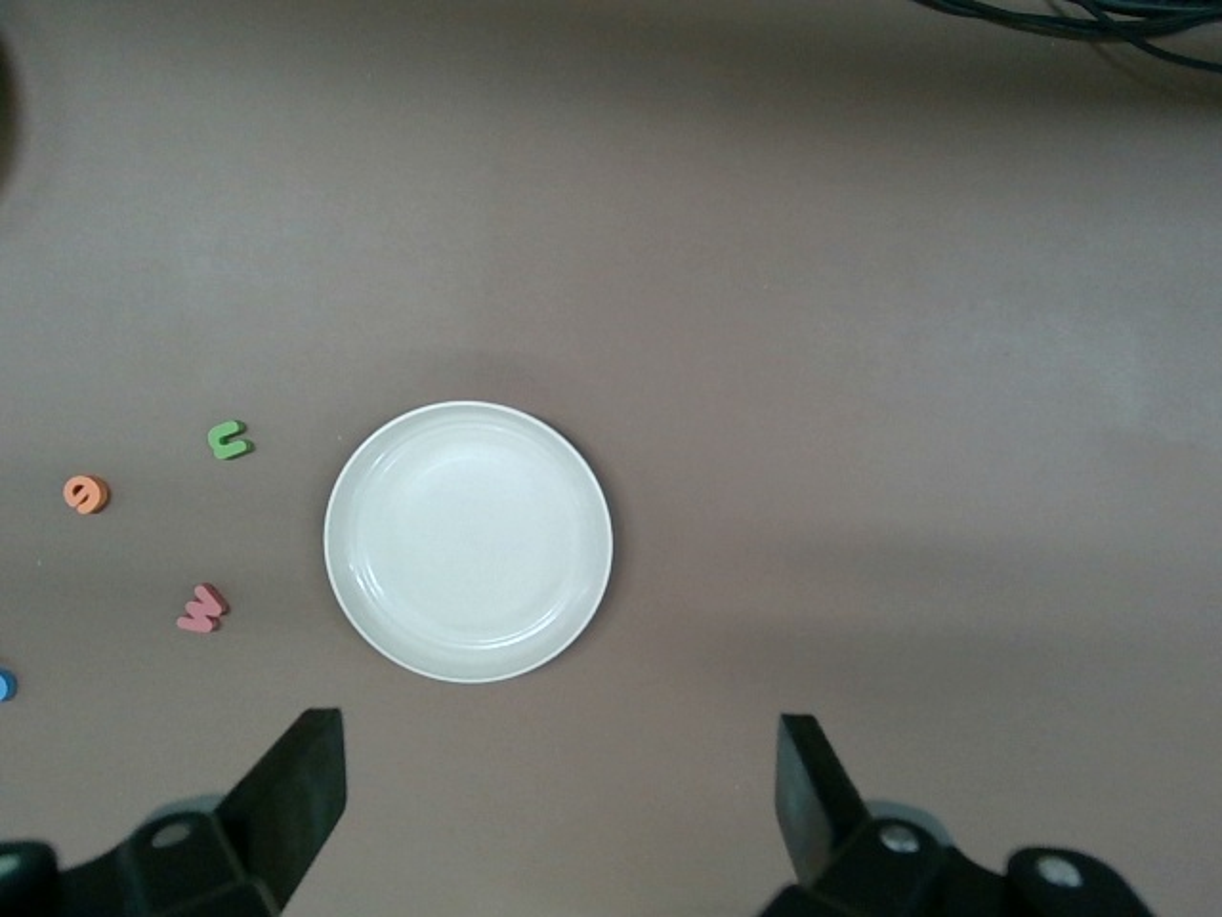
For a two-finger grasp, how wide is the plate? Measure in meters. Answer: Approx. 0.198 m.
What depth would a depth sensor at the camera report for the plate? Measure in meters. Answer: Approx. 0.528 m.
